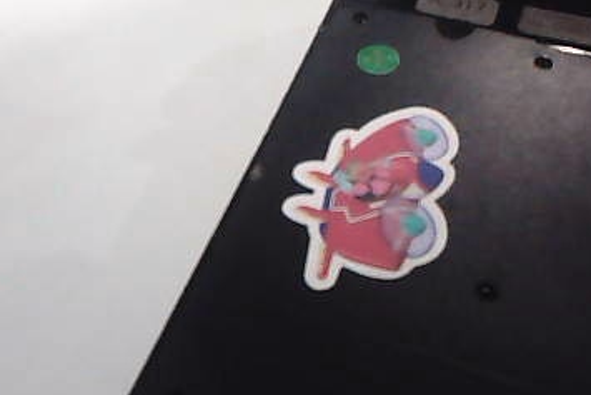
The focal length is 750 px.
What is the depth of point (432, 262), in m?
0.149
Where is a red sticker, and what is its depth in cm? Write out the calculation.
Pixel: (373, 192)
Endpoints: (304, 224), (452, 175)
Span in the image = √((452 - 304)² + (224 - 175)²) = 156 px
Actual span ≈ 3.4 cm
Distance from the camera = focal length · actual span / span in the image = 750 · 3.4 / 156 = 16.3 cm
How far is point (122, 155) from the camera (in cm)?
19.8
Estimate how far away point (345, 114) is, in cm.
17.1
